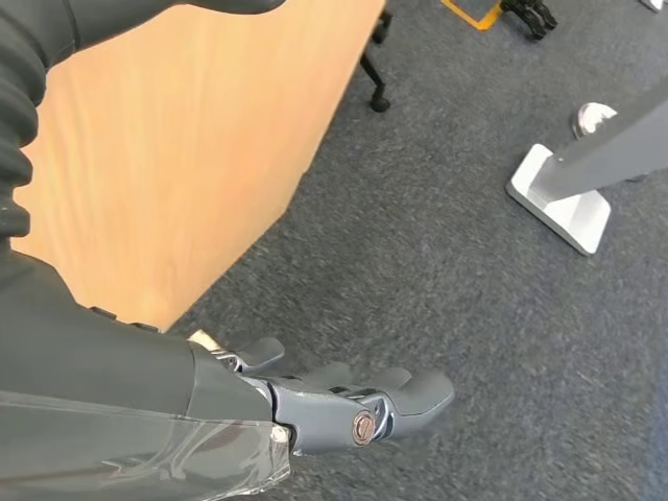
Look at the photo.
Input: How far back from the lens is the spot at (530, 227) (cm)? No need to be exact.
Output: Looking through the camera, the spot at (530, 227) is about 122 centimetres away.
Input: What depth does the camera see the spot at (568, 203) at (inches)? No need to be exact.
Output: In camera coordinates, the spot at (568, 203) has a depth of 50 inches.
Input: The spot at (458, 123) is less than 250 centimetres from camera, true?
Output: yes
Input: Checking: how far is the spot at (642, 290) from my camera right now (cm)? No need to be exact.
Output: The camera is separated from the spot at (642, 290) by 127 centimetres.
